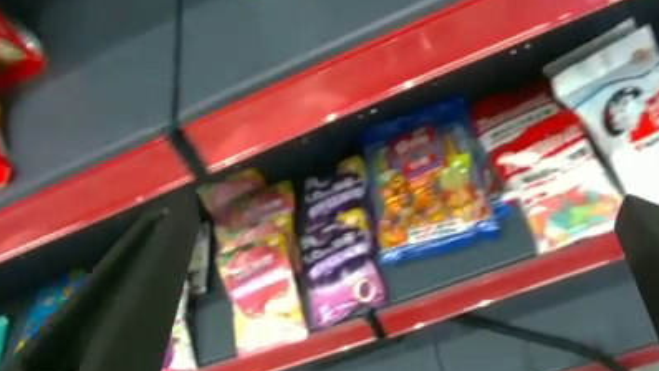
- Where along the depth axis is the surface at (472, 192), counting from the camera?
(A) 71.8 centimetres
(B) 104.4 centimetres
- A
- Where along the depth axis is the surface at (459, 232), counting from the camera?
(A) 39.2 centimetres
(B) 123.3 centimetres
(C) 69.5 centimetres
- C
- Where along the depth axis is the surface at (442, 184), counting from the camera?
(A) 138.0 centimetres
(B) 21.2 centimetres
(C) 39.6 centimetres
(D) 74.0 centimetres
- D
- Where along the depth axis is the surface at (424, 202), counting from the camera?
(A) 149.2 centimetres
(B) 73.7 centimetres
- B
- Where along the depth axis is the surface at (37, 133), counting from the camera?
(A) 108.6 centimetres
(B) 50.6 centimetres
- B
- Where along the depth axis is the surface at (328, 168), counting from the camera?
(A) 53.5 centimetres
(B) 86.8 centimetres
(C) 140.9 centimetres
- B
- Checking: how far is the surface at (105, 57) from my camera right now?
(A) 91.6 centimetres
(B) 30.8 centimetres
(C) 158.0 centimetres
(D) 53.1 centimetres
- D
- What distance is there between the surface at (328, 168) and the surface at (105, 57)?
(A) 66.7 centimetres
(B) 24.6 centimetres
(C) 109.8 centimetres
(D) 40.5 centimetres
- D
